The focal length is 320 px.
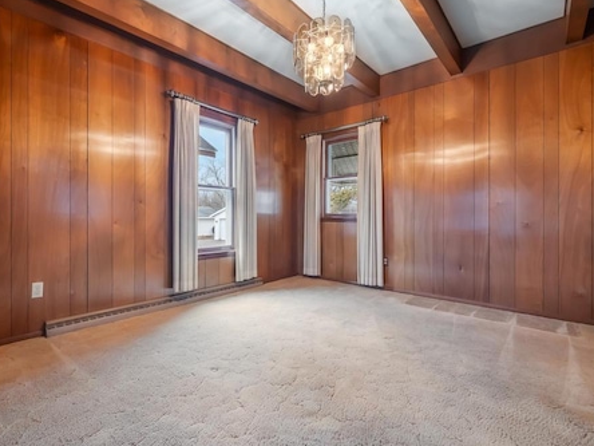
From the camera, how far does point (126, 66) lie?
109 inches

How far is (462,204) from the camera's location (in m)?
3.61

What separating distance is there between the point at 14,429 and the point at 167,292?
190 centimetres

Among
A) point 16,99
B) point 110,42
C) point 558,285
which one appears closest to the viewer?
point 16,99

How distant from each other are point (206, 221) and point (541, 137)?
344 centimetres

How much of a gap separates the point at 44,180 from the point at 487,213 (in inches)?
157

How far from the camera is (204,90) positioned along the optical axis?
3473mm

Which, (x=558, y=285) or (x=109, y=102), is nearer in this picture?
(x=109, y=102)

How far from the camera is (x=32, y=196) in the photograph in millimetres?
2220

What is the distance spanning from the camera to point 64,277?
2.41 meters

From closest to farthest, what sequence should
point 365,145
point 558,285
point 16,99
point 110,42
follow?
point 16,99, point 110,42, point 558,285, point 365,145

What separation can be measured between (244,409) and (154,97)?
281cm

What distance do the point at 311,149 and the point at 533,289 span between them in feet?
9.57

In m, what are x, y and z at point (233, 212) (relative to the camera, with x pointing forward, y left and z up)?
(3.92, 0.82, 0.13)

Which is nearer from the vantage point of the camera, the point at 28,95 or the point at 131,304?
the point at 28,95

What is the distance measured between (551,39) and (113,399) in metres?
4.29

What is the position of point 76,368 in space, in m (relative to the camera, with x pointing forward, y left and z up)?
(1.80, 1.32, -0.87)

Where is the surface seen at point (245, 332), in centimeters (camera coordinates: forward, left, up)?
(250, 42, -85)

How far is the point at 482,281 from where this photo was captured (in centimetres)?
351

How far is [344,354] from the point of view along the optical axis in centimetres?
220

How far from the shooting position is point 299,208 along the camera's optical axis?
485 cm

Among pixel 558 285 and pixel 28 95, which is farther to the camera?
pixel 558 285

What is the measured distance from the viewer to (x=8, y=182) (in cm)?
209
